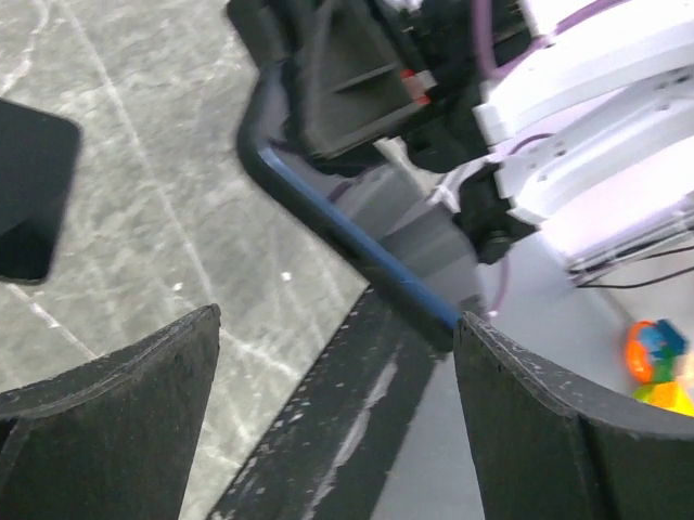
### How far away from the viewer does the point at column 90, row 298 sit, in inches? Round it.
14 inches.

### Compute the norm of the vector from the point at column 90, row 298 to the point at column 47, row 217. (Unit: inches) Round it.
3 inches.

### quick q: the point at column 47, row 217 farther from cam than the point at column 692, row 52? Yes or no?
Yes.

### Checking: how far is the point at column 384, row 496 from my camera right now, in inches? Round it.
16 inches.

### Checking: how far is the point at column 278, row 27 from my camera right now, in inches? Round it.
9 inches.

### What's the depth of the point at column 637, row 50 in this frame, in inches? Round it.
12 inches.

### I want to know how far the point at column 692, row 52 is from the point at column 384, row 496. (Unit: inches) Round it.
16 inches.

